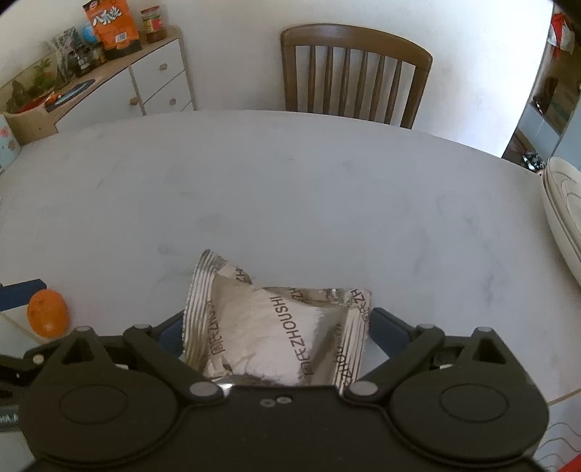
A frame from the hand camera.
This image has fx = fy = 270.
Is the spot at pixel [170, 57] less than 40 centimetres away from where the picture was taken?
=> No
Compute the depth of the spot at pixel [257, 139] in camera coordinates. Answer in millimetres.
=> 254 millimetres
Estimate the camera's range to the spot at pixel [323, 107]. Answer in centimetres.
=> 82.7 centimetres
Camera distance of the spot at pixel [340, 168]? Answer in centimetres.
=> 22.6 centimetres
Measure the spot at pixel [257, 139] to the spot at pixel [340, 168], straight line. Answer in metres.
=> 0.090 metres
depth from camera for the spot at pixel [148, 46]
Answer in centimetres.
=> 58.7 centimetres
